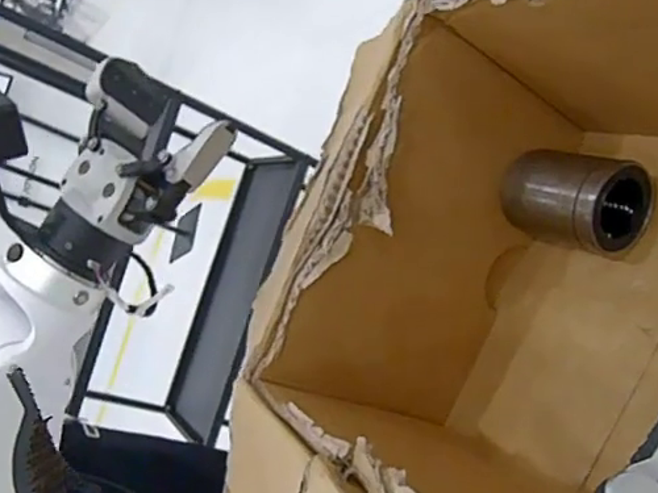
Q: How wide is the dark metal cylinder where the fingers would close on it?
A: 54 mm
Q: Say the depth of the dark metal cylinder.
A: 351 mm
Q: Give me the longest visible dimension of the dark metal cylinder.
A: 92 mm
